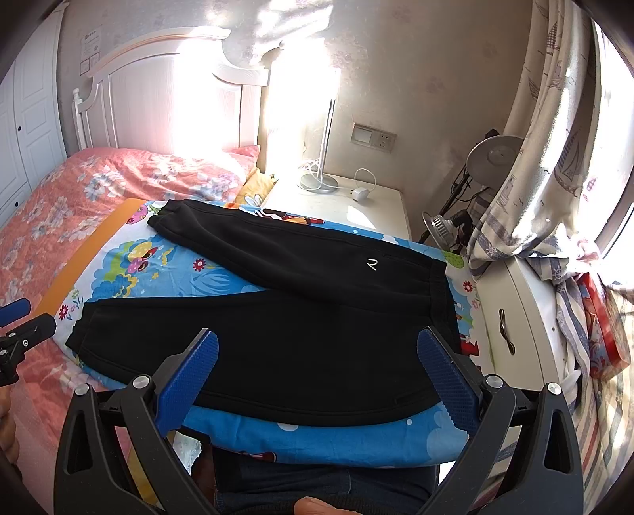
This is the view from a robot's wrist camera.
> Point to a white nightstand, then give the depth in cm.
(341, 202), 84.0 cm
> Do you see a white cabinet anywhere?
yes
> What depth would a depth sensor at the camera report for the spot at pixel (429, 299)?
47.3 cm from the camera.
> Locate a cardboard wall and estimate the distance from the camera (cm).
I don't see a cardboard wall.
